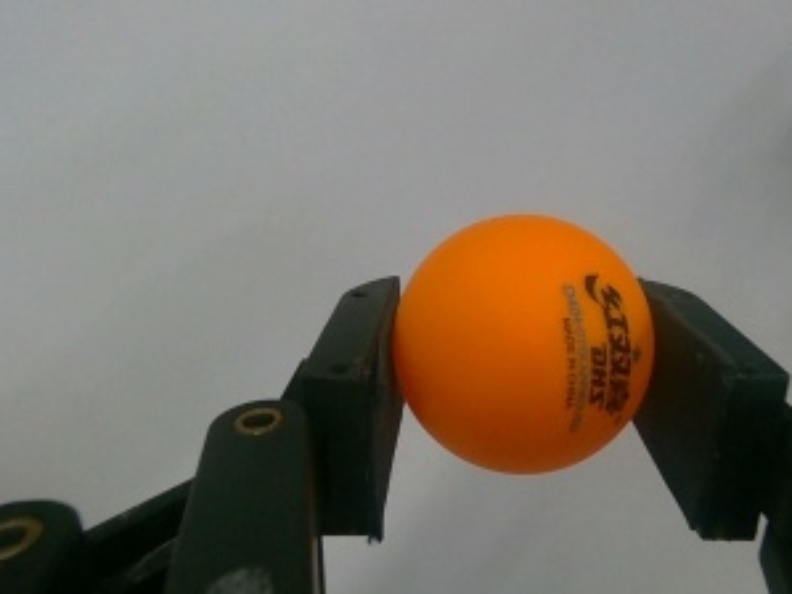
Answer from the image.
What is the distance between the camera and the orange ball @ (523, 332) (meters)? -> 0.082 meters.
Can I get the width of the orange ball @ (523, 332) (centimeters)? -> It measures about 4.1 centimeters.
